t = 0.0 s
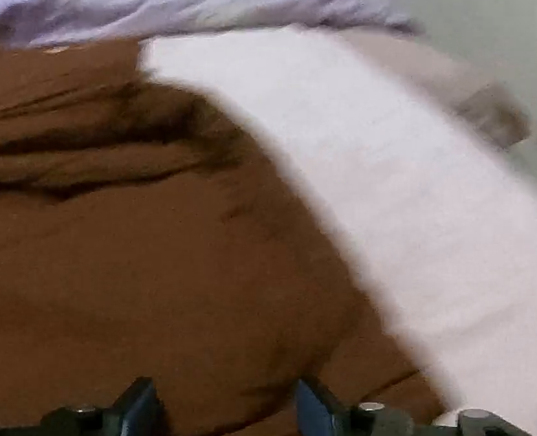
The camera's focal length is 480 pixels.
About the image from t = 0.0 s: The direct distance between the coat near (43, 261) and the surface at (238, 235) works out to 9.6 cm.
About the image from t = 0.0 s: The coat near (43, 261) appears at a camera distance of 21.6 cm.
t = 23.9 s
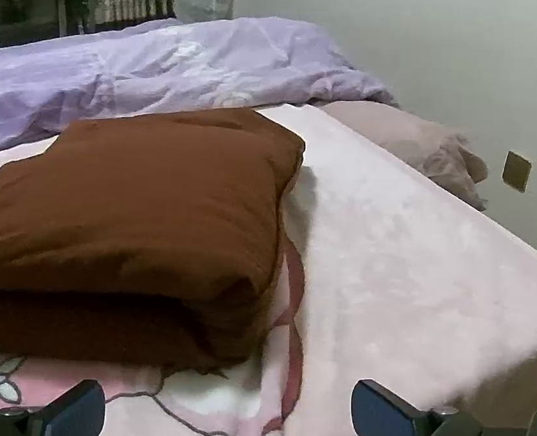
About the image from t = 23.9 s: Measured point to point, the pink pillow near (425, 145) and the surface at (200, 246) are 59.5 cm apart.
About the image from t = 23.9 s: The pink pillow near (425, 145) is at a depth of 77.0 cm.
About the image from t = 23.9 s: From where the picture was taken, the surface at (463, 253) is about 43.8 cm away.
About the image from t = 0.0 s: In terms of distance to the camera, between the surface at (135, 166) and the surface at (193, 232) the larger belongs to the surface at (135, 166).
